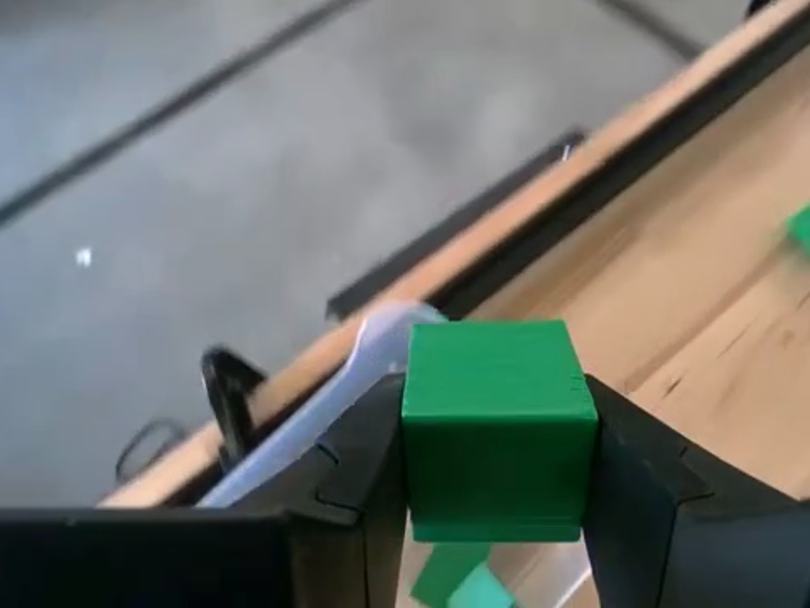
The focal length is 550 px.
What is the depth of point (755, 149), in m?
0.362
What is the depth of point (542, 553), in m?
0.283
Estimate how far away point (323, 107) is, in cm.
156.5
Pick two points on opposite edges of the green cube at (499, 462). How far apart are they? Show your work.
Actual span ≈ 3.9 cm
Edge pixels: (499, 323), (499, 541)
Span in the image = 541 - 323 = 218 px
